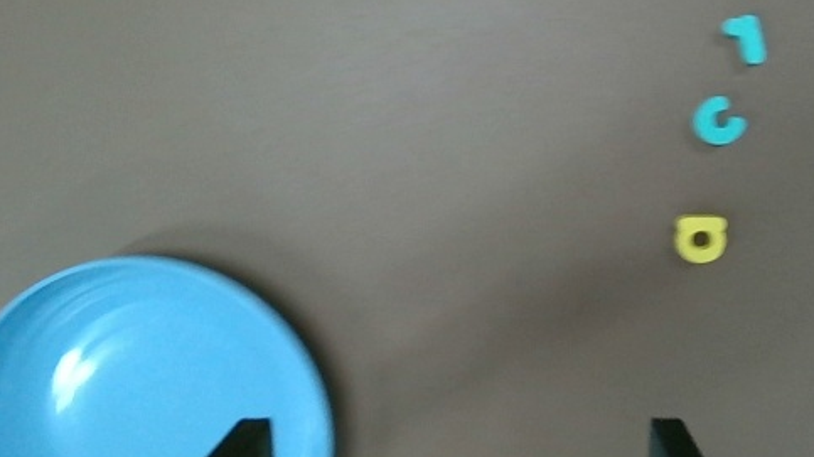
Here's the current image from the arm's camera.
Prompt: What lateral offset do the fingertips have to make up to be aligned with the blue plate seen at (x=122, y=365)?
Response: Left by 20.0 centimeters

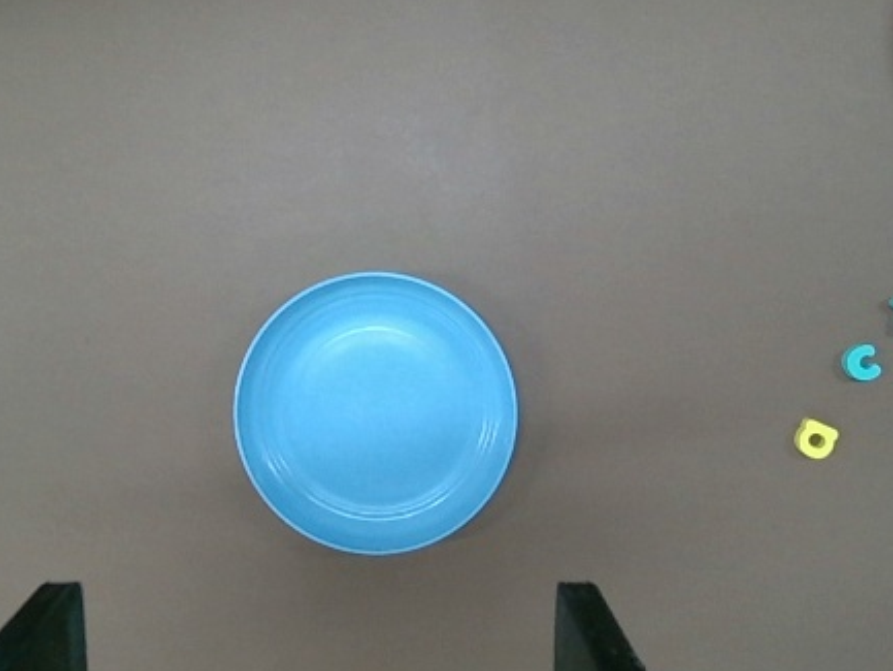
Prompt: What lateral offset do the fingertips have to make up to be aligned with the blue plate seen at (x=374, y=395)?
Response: Right by 1.0 centimeters

